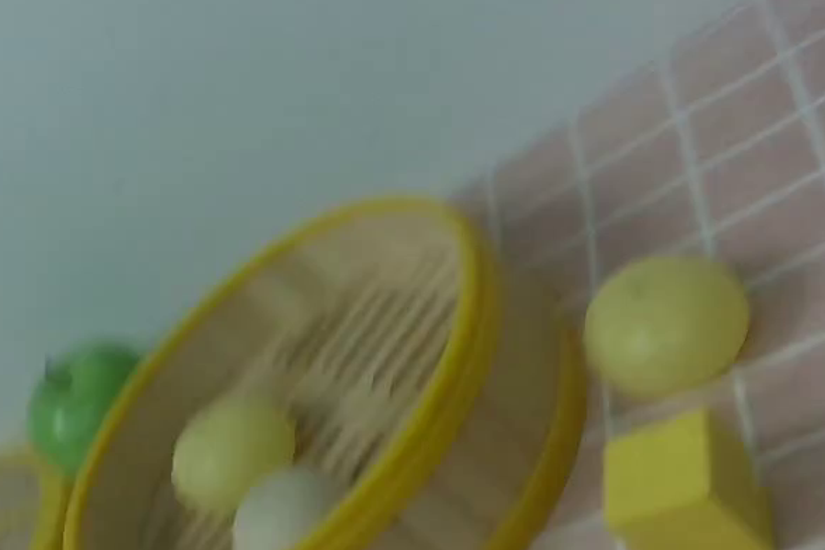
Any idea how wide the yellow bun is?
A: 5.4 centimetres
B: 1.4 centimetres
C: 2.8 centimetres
A
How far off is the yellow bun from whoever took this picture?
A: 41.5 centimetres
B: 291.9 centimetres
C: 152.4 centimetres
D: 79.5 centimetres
A
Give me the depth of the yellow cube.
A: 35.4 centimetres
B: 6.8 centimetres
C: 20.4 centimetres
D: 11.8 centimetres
A
